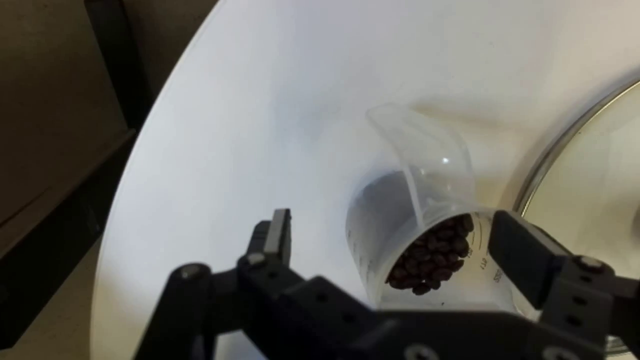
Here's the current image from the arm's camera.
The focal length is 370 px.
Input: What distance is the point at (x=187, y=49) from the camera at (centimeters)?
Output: About 20.4 centimeters.
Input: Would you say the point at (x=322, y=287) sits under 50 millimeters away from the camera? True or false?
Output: False
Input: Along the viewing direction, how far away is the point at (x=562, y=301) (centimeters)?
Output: 9.1 centimeters.
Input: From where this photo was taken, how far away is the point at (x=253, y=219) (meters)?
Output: About 0.243 meters from the camera.
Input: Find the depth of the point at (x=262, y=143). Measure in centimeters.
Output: Close to 22.6 centimeters.
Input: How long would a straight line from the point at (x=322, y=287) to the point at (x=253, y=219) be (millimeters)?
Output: Somewhere around 154 millimeters.
